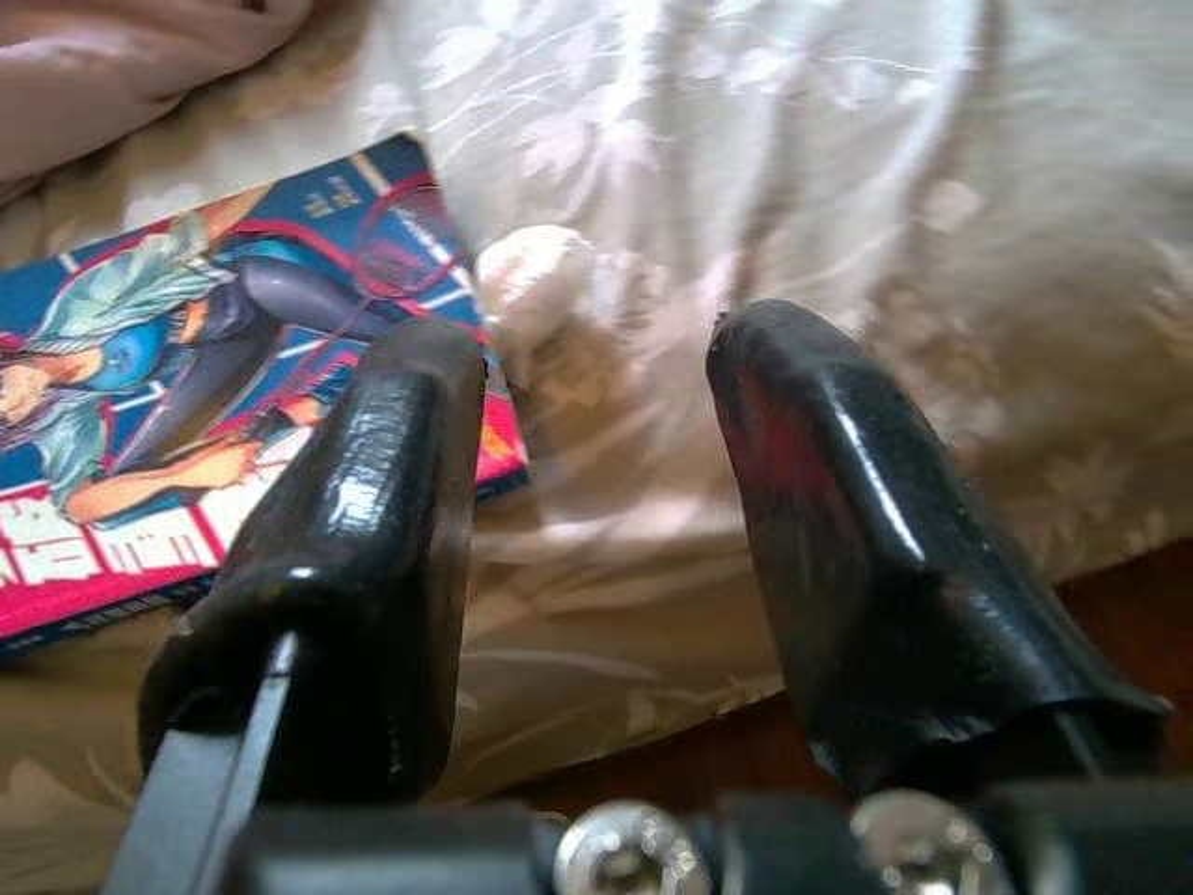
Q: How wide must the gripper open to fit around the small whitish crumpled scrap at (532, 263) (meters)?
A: 0.036 meters
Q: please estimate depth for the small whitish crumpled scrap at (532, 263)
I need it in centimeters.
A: 25.3 centimeters
